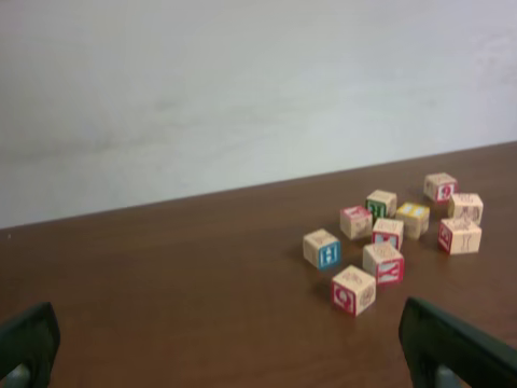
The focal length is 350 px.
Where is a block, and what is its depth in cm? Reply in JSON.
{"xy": [353, 283], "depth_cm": 33.7}
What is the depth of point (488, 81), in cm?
60.2
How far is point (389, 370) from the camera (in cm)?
28.4
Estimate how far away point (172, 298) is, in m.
0.404
